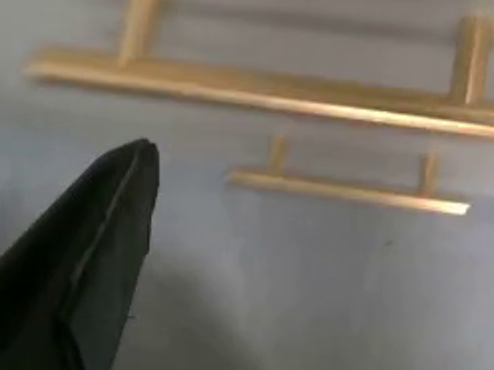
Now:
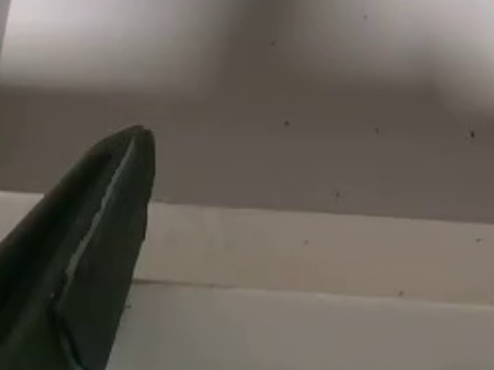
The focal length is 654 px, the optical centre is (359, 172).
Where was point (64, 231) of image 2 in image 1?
on the gripper
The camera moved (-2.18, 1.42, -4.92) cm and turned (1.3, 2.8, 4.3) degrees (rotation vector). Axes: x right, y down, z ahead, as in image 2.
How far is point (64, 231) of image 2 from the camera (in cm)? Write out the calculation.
Same point in image 1: it moves with the camera, so can't triangulate
Depth by eye ≈ 10.0 cm
